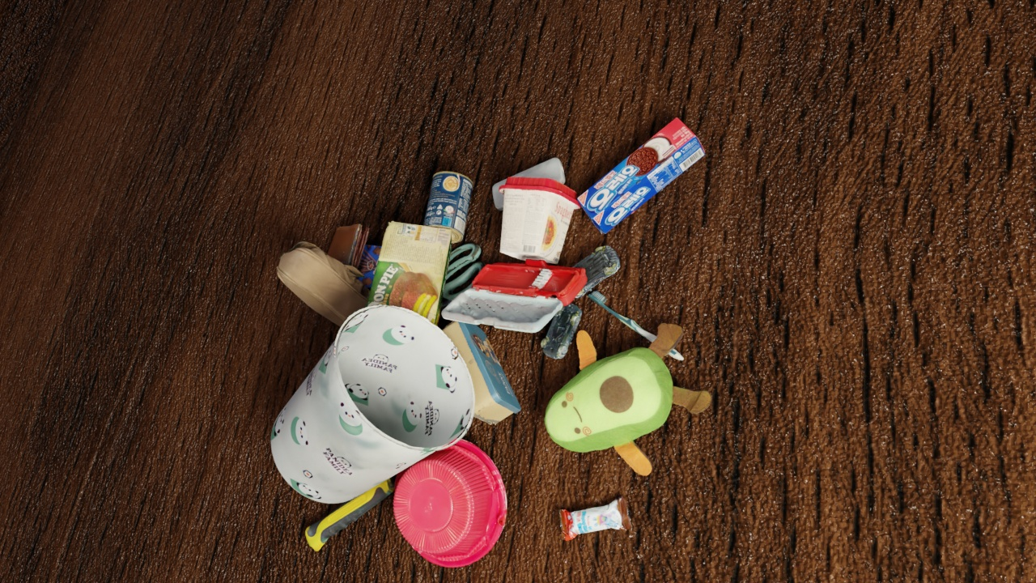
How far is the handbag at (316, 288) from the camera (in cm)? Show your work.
Edges: (281, 256), (365, 306)
Actual size ≈ 17.4 cm
Size in pixels = √((365 − 281)² + (306 − 256)²) = 98 px
Focal length ≈ 740 px
Depth = focal length × actual size ÷ size in pixels = 740 × 17.4 ÷ 98 = 131.4 cm
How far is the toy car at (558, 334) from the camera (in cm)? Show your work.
Edges: (574, 304), (549, 357)
Actual size ≈ 9.2 cm
Size in pixels = √((574 − 549)² + (357 − 304)²) = 59 px
Depth = focal length × actual size ÷ size in pixels = 740 × 9.2 ÷ 59 = 115.4 cm
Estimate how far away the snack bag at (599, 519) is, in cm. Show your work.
Edges: (561, 525), (627, 512)
Actual size ≈ 9.4 cm
Size in pixels = √((627 − 561)² + (525 − 512)²) = 67 px
Depth = focal length × actual size ÷ size in pixels = 740 × 9.4 ÷ 67 = 103.8 cm
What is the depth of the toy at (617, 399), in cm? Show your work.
Edges: (548, 402), (710, 402)
Actual size ≈ 22.9 cm
Size in pixels = 710 − 548 = 162 px
Depth = focal length × actual size ÷ size in pixels = 740 × 22.9 ÷ 162 = 104.6 cm
